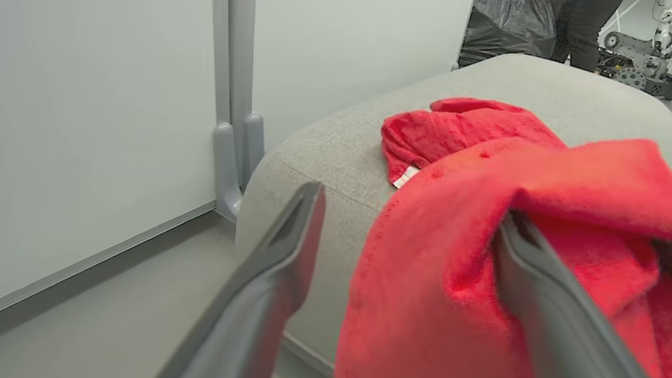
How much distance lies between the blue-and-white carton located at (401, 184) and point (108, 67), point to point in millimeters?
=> I don't see the blue-and-white carton anywhere in the frame.
Is point (238, 181) more in the foreground than point (486, 212)? Reply YES or NO.
=> NO.
Do you have the garment in sight? Reply YES or NO.
=> YES.
